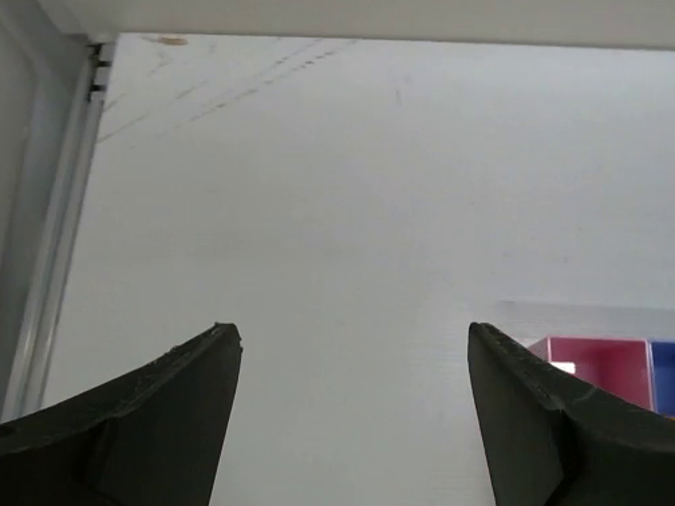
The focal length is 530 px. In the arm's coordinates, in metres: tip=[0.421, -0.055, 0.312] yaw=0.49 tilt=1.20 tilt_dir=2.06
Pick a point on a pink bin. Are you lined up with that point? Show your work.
Pink bin: pixel (615, 364)
Where the gripper would land, going straight down: (364, 409)
Gap right in the picture ≈ 0.203 m
Gap up in the picture ≈ 0.032 m
Picture right, in the arm's axes = (cos(yaw), sin(yaw)) = (cos(0.49), sin(0.49)) = (0.882, 0.471)
Picture up, in the arm's axes = (-sin(yaw), cos(yaw)) = (-0.471, 0.882)
Move = gap right * picture right + gap up * picture up = 0.203 * (0.882, 0.471) + 0.032 * (-0.471, 0.882) = (0.164, 0.124) m
New position = tip + move = (0.421, -0.055) + (0.164, 0.124) = (0.585, 0.069) m
Distance to move = sqrt(0.164^2 + 0.124^2) = 0.206 m
Lined up (within 0.02 m)? 0.206 >= 0.02, so no
